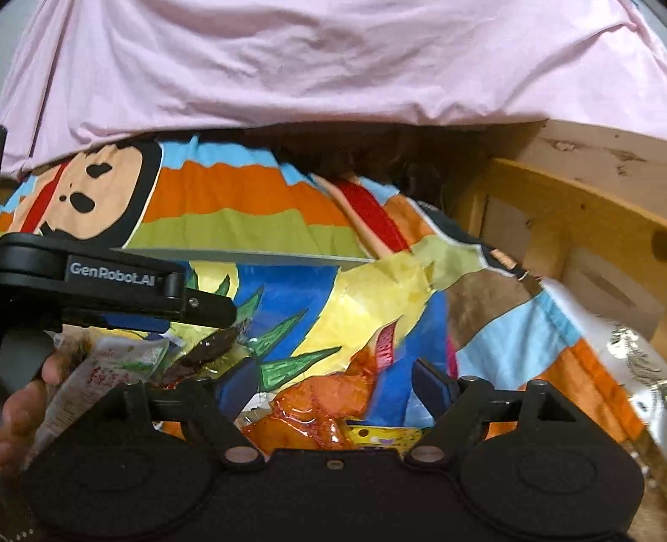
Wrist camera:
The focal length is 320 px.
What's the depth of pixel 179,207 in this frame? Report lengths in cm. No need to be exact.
34 centimetres
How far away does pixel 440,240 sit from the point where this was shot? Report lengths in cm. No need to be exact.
32 centimetres
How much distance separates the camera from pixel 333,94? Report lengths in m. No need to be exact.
0.37 metres
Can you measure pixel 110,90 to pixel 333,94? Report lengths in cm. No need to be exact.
45 centimetres
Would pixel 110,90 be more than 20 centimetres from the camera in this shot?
yes
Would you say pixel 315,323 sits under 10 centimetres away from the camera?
no
